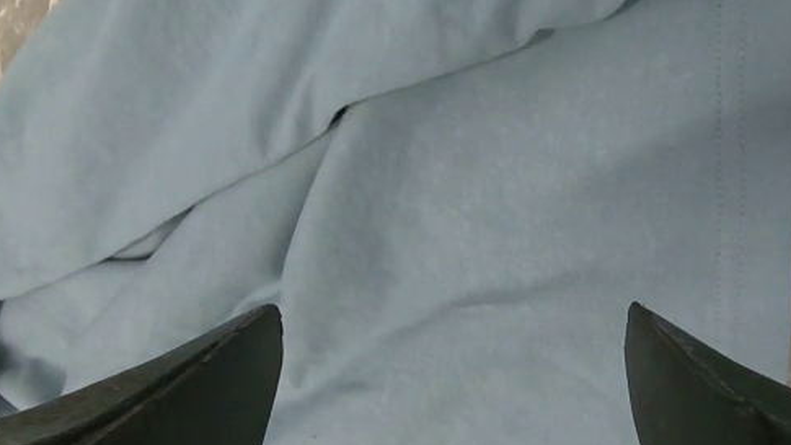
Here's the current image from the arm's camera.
The cloth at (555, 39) sits 4.3 in from the gripper's fingertips.
